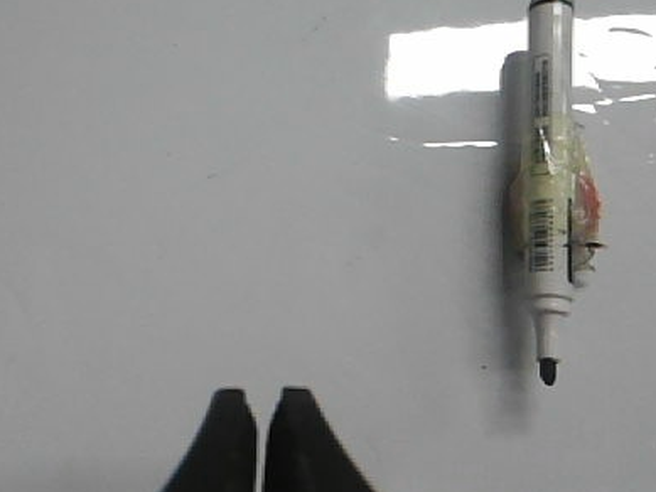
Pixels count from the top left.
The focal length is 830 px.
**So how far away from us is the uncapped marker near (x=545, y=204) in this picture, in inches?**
10 inches

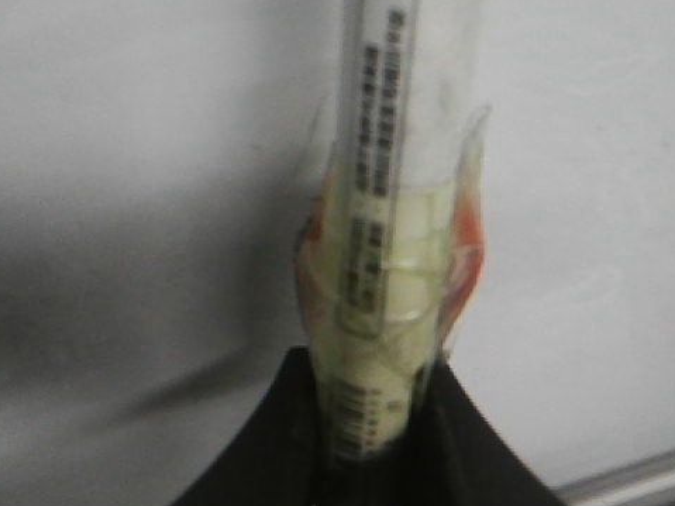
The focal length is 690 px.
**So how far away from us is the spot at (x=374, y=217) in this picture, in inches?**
3 inches

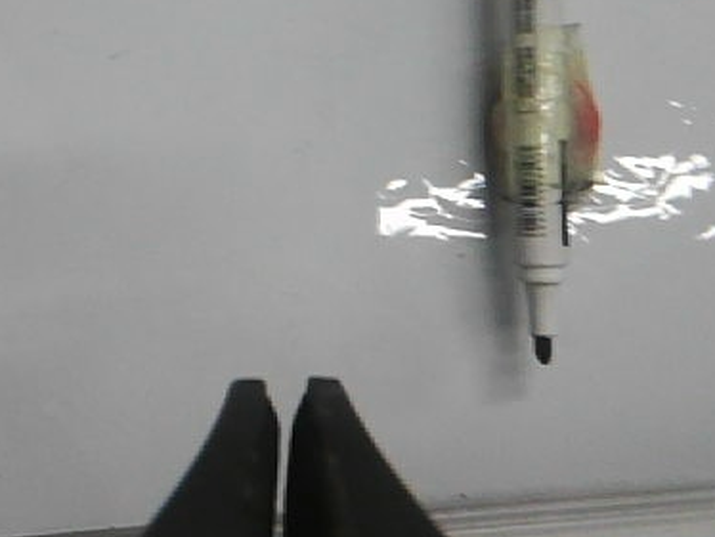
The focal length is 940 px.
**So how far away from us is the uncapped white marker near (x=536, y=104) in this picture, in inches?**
9 inches

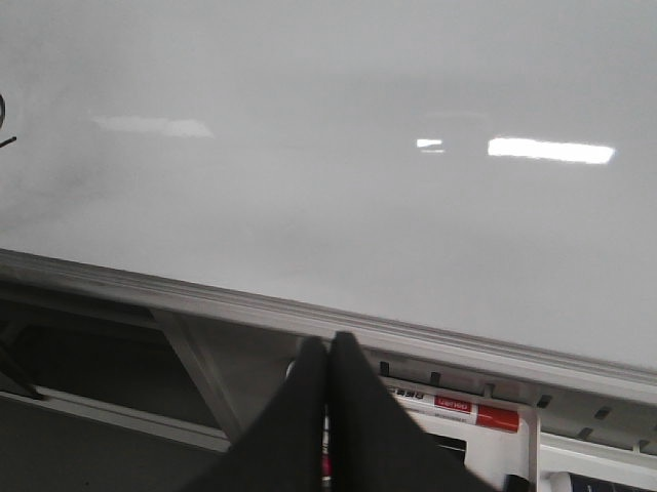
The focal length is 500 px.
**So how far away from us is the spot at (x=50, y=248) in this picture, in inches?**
13 inches

